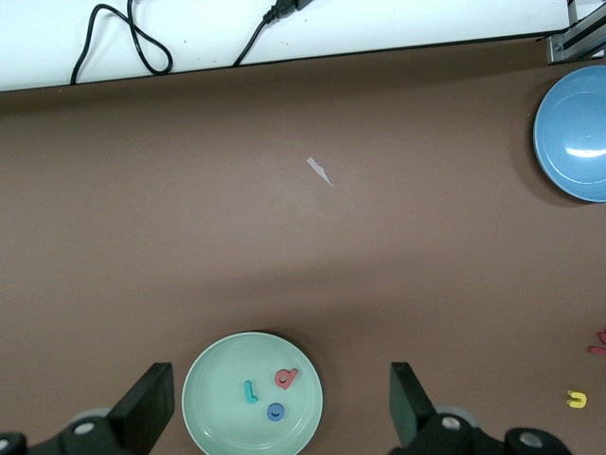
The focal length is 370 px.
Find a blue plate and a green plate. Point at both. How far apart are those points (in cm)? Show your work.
Blue plate: at (577, 132), depth ≈ 55.1 cm
Green plate: at (204, 382), depth ≈ 52.7 cm
Difference in the image plane ≈ 66.8 cm
Depth difference = 55.1 - 52.7 = 2.4 cm
Straight-line distance = √(difference in the image plane² + depth difference²) = √(66.8² + 2.4²) = 66.8 cm
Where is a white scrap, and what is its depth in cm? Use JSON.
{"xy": [319, 171], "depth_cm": 54.2}
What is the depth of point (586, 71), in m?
0.541
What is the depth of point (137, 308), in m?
0.534
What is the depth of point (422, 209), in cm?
54.6
